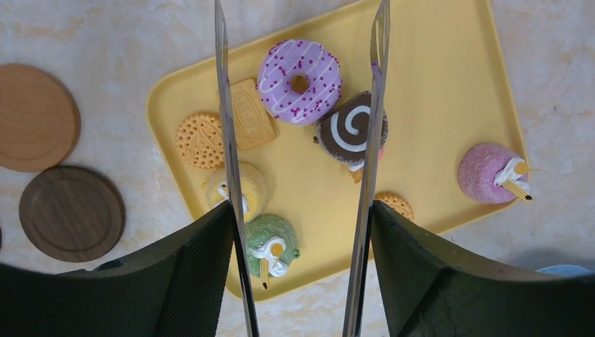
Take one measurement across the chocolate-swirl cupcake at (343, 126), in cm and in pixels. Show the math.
True size ≈ 4.0 cm
Edges: (317, 124), (367, 129)
Size in the image = sqrt((367 - 317)^2 + (129 - 124)^2) = 50 px
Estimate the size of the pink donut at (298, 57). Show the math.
True size ≈ 6.4 cm
Edges: (292, 122), (308, 40)
Size in the image = sqrt((308 - 292)^2 + (122 - 40)^2) = 84 px
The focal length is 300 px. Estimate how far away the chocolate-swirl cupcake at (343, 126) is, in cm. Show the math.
Distance from the camera = focal length * true size / size in the image = 300 * 4.0 / 50 = 24.0 cm
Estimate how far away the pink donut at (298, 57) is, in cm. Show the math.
Distance from the camera = focal length * true size / size in the image = 300 * 6.4 / 84 = 22.9 cm
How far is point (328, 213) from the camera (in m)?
0.288
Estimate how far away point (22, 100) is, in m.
0.254
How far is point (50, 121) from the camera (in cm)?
25.8
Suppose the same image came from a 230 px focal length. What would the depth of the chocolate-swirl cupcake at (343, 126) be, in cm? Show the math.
Distance from the camera = focal length * true size / size in the image = 230 * 4.0 / 50 = 18.4 cm
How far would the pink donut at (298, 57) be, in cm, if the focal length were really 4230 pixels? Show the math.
Distance from the camera = focal length * true size / size in the image = 4230 * 6.4 / 84 = 322.3 cm
